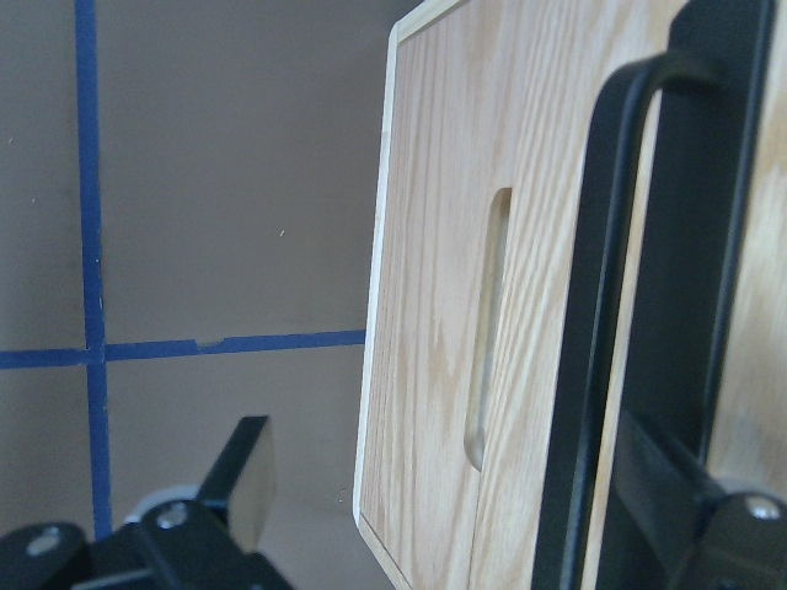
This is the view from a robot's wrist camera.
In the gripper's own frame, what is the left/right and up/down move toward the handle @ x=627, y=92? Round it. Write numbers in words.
two inches right and three inches up
